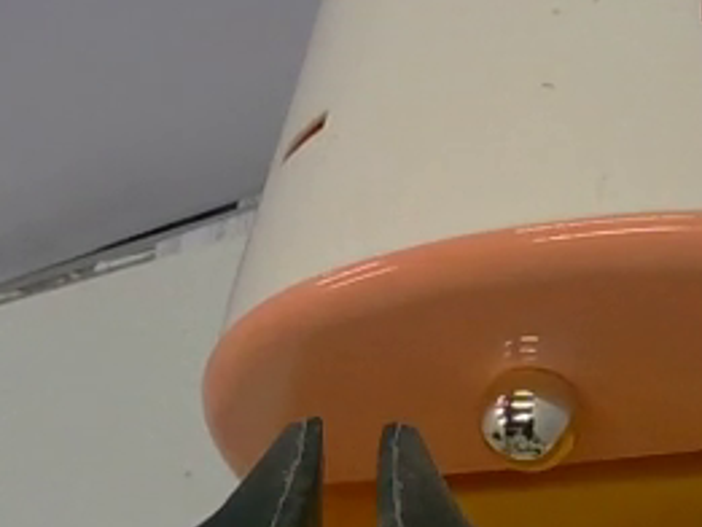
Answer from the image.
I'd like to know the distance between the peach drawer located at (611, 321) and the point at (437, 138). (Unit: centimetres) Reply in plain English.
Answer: The actual distance between the peach drawer located at (611, 321) and the point at (437, 138) is close to 5.5 centimetres.
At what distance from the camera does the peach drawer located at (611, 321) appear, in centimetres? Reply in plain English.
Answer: The peach drawer located at (611, 321) appears at a camera distance of 20.8 centimetres.
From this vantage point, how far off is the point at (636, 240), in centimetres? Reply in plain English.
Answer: The distance from the camera to the point at (636, 240) is 19.3 centimetres.
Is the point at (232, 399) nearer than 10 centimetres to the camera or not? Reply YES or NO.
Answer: NO
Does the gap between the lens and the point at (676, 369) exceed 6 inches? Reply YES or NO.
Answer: YES
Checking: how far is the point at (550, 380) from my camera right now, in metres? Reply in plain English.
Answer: The point at (550, 380) lies at roughly 0.224 metres from the camera.
